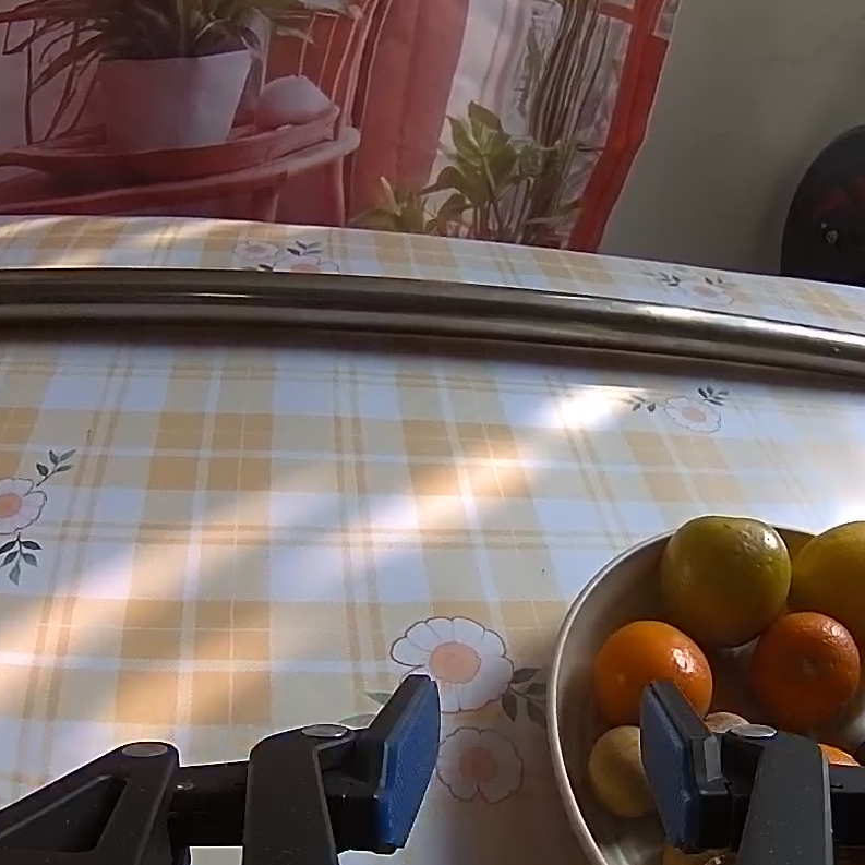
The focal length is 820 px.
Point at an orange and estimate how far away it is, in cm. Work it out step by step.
Position in the image: (645, 652)
Edge pixels: (594, 678), (707, 662)
Size in pixels = √((707 - 594)² + (678 - 662)²) = 114 px
Real size ≈ 3.6 cm
Depth = focal length · real size / size in pixels = 820 · 3.6 / 114 = 25.9 cm
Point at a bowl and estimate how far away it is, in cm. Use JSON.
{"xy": [590, 820], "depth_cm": 21.7}
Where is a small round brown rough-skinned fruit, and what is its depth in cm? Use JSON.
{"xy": [614, 761], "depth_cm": 21.7}
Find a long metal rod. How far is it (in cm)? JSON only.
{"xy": [50, 298], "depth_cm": 33.2}
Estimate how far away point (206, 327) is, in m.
0.372
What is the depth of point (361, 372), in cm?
37.4
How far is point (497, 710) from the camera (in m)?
0.253
